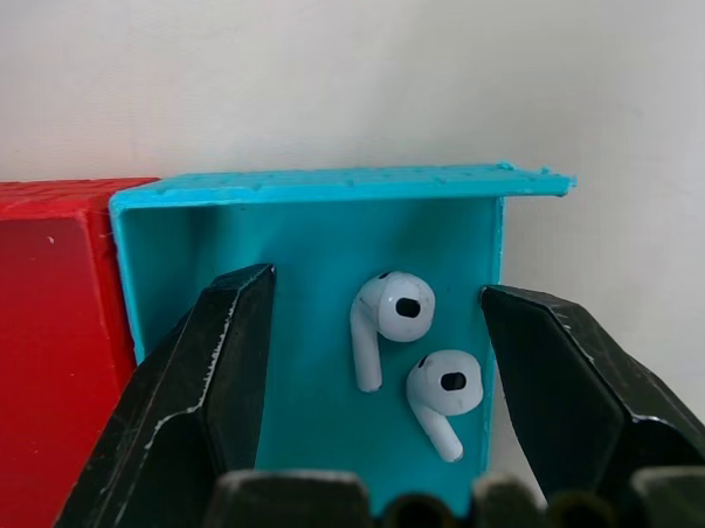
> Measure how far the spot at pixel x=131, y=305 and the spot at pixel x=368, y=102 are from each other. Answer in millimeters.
70
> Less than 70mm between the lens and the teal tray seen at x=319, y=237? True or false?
False.
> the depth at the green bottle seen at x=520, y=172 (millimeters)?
No green bottle visible.
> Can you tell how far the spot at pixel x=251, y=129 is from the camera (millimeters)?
109
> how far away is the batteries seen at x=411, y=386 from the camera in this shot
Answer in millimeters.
No batteries in view.
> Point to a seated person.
Seated person not visible.
